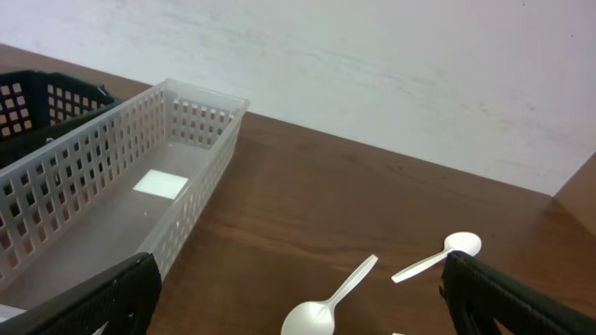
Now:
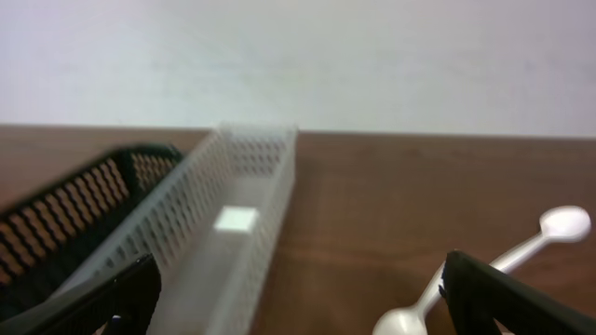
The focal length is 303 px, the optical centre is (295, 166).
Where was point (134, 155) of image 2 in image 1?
[52, 88]
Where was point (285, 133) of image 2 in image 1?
[234, 107]
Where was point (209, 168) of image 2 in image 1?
[141, 123]
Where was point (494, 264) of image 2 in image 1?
[403, 271]
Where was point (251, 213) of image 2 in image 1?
[180, 182]
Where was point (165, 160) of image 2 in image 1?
[91, 103]
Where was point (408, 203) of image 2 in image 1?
[338, 203]
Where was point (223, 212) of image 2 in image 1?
[148, 175]
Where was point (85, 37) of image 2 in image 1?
out of view
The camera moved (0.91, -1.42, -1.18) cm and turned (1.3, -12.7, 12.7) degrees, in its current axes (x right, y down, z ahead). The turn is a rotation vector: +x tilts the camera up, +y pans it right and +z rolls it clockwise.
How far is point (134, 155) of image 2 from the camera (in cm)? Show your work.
Match in image 1: (52, 88)
Lens distortion: small
Without the rotation = (52, 88) rotated by (-1.3, 12.7, -12.7) degrees = (139, 146)
Disparity in y = 146 - 155 = -9 px, too small to triangulate
Estimated depth ≈ 42.7 cm
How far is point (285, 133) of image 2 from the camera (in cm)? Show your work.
Match in image 1: (234, 107)
Lens distortion: small
Without the rotation = (234, 107) rotated by (-1.3, 12.7, -12.7) degrees = (291, 122)
Disparity in y = 122 - 133 = -11 px
Pixels from centre = 122 - 166 = -44 px
Depth = (focal length × move down - pixels from centre × move ahead) / disparity = (303 × (-1.42) - (-44) × (-1.18)) / (-11) = (-430.26 - 51.92) / (-11) = -482.18 / (-11) = 43.8 cm
